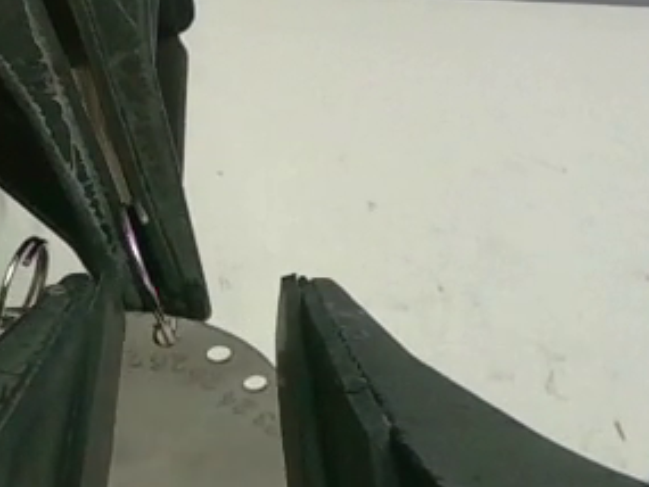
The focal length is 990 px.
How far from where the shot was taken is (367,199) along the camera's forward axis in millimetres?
637

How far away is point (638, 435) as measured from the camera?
1.869 feet

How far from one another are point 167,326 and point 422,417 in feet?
0.220

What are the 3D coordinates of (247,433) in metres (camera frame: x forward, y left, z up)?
(0.149, 0.012, -0.028)

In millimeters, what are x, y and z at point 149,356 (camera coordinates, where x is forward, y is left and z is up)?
(150, 27, -17)

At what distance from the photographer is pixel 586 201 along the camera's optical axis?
0.686 m

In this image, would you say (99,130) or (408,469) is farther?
(99,130)

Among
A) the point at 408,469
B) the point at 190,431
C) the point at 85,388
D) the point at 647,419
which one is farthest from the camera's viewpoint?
the point at 647,419

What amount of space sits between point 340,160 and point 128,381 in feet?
1.682

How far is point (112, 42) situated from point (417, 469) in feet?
0.318

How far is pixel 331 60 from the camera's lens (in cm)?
71.8

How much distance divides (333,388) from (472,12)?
73.6 centimetres

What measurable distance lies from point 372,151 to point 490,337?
154 mm

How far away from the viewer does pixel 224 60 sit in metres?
0.690

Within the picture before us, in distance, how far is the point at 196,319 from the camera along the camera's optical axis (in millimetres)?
157

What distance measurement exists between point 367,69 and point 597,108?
0.581 feet

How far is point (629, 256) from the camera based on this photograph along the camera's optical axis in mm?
664

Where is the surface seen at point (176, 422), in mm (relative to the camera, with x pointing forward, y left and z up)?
(148, 22, -26)

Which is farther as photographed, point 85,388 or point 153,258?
point 153,258

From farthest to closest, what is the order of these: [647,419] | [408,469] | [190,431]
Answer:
[647,419] > [190,431] > [408,469]

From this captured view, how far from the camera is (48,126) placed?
5.87 inches

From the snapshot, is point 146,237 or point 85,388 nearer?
point 85,388

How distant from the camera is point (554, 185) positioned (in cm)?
69.0
